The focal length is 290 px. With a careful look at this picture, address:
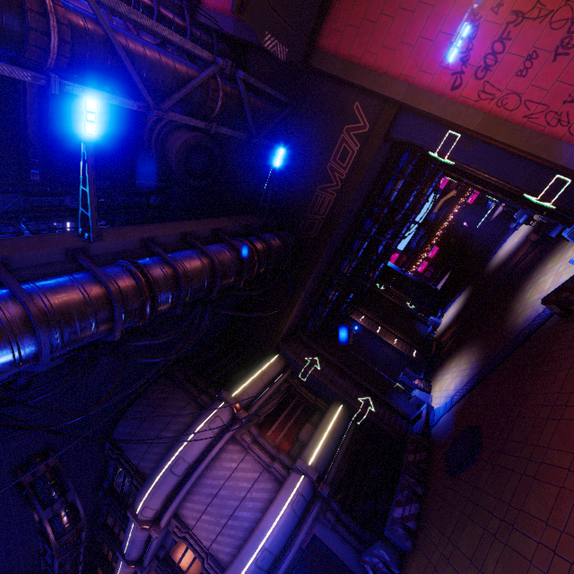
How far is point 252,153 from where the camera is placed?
15.3 metres

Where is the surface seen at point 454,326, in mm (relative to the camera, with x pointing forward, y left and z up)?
(23125, -13478, -3216)

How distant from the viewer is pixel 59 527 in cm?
1061

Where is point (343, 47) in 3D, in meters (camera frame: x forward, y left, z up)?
(9.93, -1.94, 8.27)

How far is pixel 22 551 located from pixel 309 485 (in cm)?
1449

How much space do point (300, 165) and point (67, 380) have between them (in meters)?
12.3

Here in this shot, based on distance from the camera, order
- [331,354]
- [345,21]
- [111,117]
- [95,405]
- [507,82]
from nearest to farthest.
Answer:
[95,405], [507,82], [345,21], [111,117], [331,354]

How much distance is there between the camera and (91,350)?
23.6ft

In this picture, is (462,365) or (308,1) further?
(462,365)

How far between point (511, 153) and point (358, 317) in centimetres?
1694

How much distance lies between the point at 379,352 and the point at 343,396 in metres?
7.22

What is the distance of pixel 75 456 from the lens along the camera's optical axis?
13.0 m

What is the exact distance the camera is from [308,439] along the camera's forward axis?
14.8 m

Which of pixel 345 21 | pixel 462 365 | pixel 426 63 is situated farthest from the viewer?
pixel 462 365

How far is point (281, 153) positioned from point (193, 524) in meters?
16.5

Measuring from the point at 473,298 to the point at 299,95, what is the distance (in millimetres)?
20325

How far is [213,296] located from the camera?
33.0 ft

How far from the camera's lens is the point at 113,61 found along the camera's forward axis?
7.13m

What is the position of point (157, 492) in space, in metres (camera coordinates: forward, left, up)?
(11.73, 5.30, -8.41)

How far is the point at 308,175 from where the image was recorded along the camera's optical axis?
1379 cm

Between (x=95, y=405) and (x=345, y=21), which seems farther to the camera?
(x=345, y=21)

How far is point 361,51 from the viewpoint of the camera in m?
9.69

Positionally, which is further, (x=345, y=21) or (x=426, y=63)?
(x=345, y=21)
